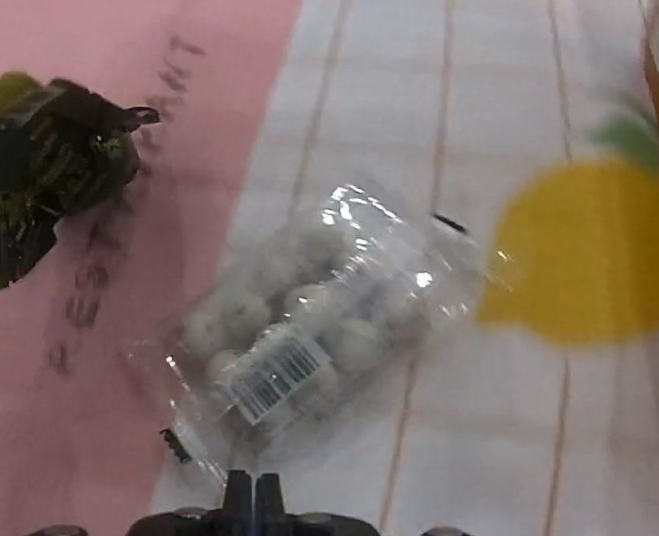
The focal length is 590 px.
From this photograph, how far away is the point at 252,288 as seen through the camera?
0.19m

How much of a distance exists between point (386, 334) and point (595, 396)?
0.07 metres

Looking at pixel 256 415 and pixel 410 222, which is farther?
pixel 410 222

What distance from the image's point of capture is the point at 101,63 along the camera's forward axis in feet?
0.90

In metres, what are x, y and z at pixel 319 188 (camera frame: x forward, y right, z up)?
(0.218, -0.004, 0.029)

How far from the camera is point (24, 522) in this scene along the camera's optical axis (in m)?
0.17

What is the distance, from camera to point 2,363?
0.653ft

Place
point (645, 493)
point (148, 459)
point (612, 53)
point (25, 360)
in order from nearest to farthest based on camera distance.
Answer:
point (645, 493) < point (148, 459) < point (25, 360) < point (612, 53)

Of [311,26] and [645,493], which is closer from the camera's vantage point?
[645,493]

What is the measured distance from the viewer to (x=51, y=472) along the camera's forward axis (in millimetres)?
176

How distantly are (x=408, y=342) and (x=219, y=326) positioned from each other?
6.0 centimetres

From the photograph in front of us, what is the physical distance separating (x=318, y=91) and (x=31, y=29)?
0.629 ft

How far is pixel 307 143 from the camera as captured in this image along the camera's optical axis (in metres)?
0.23

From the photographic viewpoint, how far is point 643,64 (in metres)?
0.23

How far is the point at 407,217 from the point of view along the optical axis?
0.682 feet

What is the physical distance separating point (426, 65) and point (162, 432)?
18.1cm

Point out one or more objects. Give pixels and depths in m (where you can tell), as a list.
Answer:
- checked tablecloth (424, 47): 0.250 m
- packet (33, 183)

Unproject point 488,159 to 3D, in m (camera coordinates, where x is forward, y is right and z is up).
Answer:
(0.217, 0.060, 0.041)
